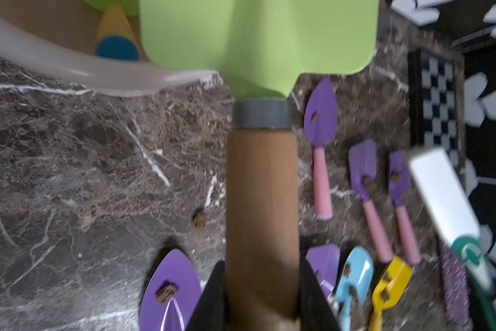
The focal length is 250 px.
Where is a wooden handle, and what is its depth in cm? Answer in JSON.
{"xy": [261, 188], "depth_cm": 6.8}
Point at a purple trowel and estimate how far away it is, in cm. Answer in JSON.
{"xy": [320, 111], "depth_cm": 42.5}
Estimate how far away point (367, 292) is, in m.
0.433
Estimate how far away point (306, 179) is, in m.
0.408
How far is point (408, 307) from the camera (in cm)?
49.8
